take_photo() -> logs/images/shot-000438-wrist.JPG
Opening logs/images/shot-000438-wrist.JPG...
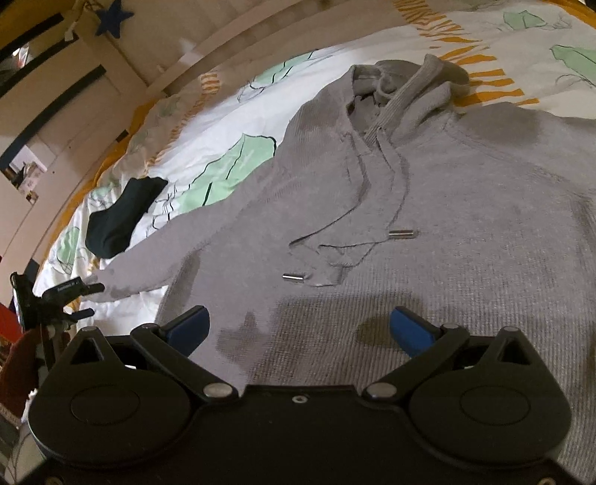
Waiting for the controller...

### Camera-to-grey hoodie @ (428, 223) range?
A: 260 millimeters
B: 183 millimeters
B

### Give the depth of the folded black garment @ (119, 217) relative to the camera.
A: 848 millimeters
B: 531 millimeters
B

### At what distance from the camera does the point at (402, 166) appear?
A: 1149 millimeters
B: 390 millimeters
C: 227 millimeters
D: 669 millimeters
C

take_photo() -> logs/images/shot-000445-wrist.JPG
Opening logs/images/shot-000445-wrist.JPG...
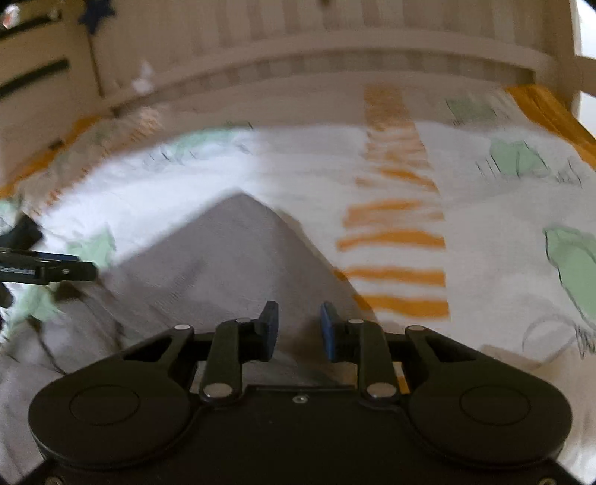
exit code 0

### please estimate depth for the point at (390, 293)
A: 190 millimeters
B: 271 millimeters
A

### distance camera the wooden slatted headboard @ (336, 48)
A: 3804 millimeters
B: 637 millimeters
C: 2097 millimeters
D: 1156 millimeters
B

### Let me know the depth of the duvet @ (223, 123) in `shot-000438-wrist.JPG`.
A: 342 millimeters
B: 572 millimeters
B

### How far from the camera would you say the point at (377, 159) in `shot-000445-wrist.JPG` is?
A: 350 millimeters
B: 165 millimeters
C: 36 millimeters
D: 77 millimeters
A

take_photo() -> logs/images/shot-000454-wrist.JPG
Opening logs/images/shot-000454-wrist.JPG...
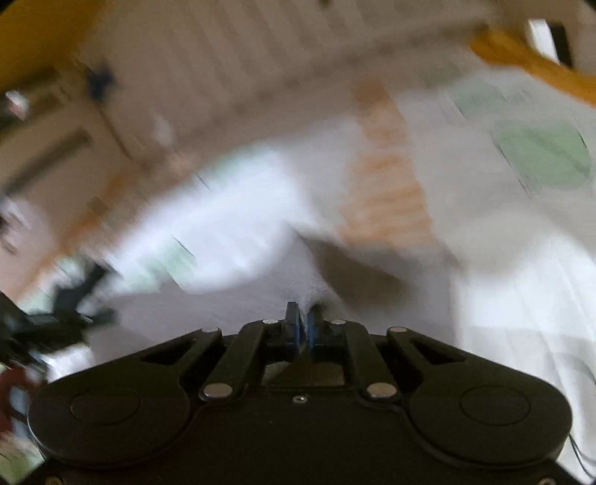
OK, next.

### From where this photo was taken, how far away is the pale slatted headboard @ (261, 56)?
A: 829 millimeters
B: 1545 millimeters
A

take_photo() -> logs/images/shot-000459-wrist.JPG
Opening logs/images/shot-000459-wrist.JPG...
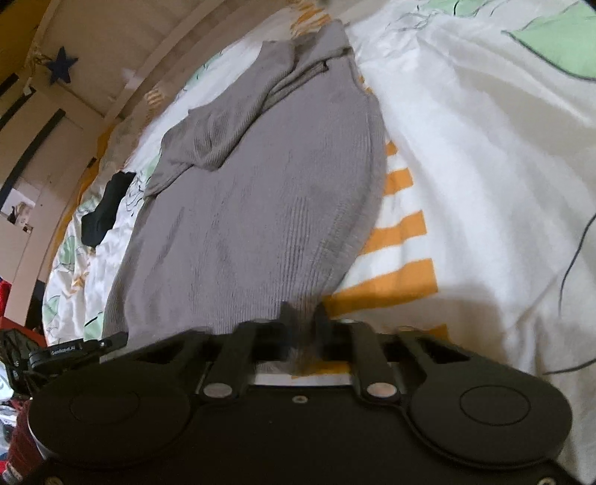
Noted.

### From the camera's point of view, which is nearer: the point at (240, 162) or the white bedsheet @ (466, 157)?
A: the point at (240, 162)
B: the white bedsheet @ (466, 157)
B

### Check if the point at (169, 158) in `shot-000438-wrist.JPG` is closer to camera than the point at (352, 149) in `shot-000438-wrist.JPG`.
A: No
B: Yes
A

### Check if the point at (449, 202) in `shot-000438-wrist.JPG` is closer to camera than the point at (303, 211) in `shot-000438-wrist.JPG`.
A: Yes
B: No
A

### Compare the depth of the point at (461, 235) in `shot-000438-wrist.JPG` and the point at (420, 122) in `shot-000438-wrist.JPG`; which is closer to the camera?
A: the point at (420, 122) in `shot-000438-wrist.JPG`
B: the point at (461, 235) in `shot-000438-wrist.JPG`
B

